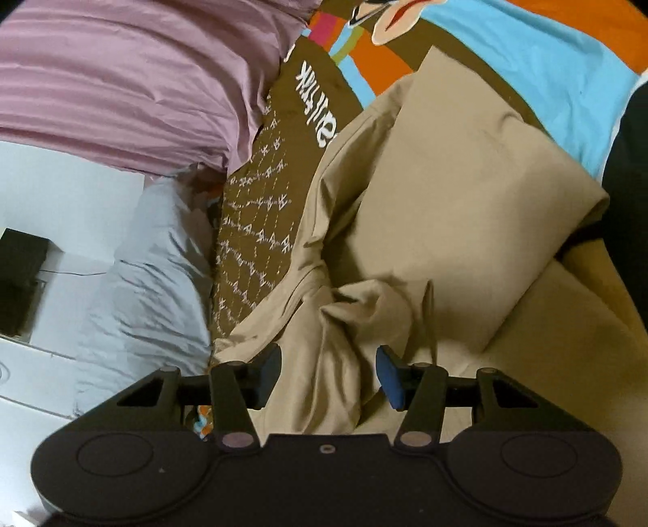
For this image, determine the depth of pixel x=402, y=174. The camera is 0.237m from pixel x=402, y=174.
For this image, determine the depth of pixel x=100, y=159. The camera is 1.004m from pixel x=100, y=159.
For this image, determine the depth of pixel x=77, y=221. The camera is 1.312m from pixel x=77, y=221.
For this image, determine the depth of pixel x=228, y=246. The camera is 0.820m from pixel x=228, y=246.
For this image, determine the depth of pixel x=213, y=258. The camera is 0.974m from pixel x=213, y=258.
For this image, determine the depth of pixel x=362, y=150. The camera is 0.259m from pixel x=362, y=150.
